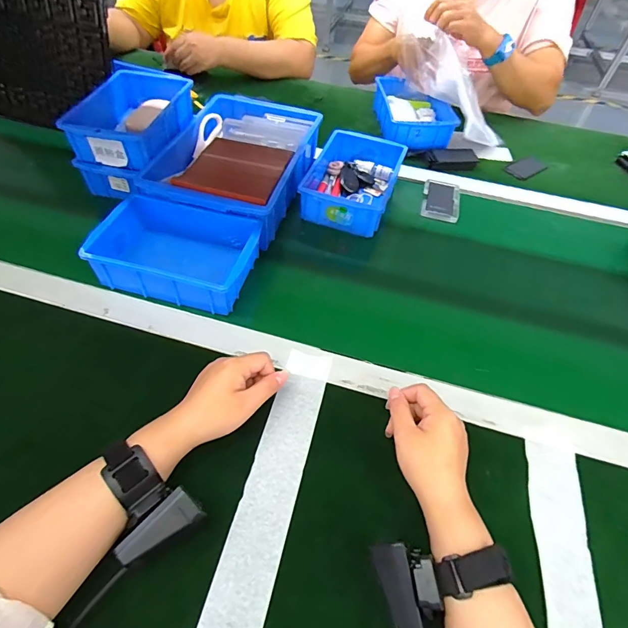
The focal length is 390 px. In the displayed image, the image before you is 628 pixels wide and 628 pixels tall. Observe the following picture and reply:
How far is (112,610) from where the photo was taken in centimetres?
32.8

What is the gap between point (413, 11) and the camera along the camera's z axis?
0.90 m

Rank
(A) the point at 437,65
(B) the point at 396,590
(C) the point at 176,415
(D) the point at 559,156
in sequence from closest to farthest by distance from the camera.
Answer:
(B) the point at 396,590, (C) the point at 176,415, (A) the point at 437,65, (D) the point at 559,156

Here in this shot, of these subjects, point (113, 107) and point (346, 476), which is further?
point (113, 107)

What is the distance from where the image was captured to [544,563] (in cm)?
37.1

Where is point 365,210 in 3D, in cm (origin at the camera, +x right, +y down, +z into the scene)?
(7.6, -15.5, 58.4)

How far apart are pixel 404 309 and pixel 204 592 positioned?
0.42 m

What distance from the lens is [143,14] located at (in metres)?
1.00

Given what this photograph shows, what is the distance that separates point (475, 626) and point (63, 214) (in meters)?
1.14

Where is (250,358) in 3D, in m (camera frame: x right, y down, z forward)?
(-0.065, 0.045, 0.404)

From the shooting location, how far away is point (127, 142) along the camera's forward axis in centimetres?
54.5

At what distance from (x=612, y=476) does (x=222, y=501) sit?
0.39m

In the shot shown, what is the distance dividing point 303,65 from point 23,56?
612 mm

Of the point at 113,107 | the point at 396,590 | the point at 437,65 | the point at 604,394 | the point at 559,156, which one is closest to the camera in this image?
the point at 396,590

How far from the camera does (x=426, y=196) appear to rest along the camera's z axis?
2.251ft

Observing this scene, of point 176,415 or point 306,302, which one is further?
point 306,302

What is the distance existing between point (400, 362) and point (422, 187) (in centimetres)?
32.6

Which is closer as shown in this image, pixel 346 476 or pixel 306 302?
pixel 346 476

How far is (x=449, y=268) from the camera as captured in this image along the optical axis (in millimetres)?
601

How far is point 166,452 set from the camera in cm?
36.0

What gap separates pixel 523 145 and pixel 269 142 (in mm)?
532

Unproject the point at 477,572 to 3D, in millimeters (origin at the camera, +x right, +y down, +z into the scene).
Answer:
(123, 195, 310)

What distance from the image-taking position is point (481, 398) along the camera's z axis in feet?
1.55
